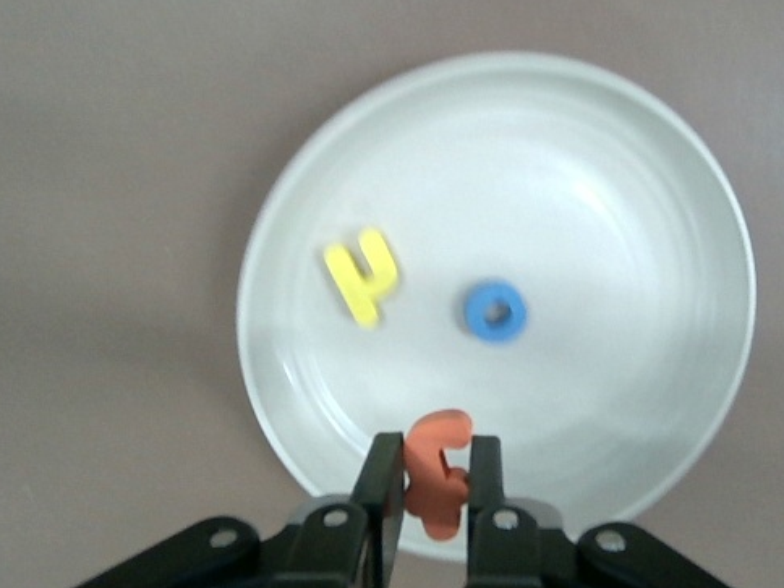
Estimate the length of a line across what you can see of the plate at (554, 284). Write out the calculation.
True size ≈ 19.5 cm
Opposite edges: (248, 247), (751, 323)
Apparent size = √((751 − 248)² + (323 − 247)²) = 509 px
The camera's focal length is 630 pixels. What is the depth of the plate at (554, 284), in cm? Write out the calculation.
Depth = focal length × true size / apparent size = 630 × 19.5 / 509 = 24.1 cm
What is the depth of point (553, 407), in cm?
26.6
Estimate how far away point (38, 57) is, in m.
0.219
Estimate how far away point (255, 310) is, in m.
0.230
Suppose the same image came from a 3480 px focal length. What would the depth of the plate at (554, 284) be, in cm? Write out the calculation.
Depth = focal length × true size / apparent size = 3480 × 19.5 / 509 = 133.3 cm
